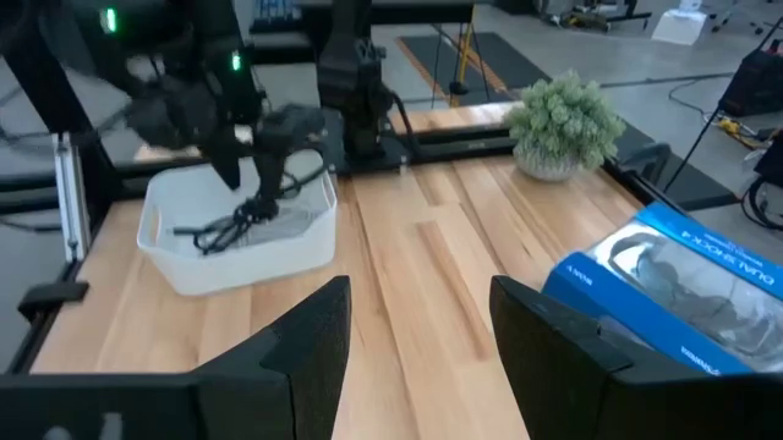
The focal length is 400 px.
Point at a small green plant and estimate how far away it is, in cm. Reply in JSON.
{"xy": [567, 127], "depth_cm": 49.6}
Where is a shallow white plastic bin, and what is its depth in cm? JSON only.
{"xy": [191, 199], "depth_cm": 47.3}
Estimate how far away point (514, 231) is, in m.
0.508
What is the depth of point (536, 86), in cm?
55.0
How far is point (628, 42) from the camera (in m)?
3.820
